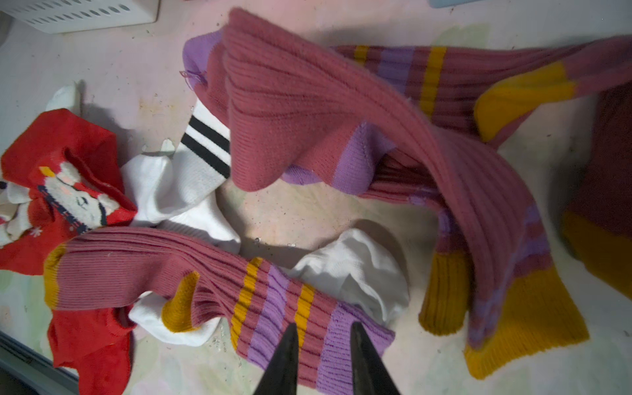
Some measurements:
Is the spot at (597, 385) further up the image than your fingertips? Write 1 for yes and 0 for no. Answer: 0.
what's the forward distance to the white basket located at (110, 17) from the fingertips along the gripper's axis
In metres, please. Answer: 0.233 metres.
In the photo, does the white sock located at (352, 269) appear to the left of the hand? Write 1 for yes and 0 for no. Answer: 0
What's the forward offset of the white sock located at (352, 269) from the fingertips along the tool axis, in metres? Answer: 0.060 metres.
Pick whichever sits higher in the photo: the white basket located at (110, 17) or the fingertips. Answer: The white basket located at (110, 17).
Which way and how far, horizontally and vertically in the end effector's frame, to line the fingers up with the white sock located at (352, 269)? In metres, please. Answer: Right by 0.023 metres and down by 0.021 metres.
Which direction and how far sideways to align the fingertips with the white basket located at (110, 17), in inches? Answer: Left by 8.9 inches.
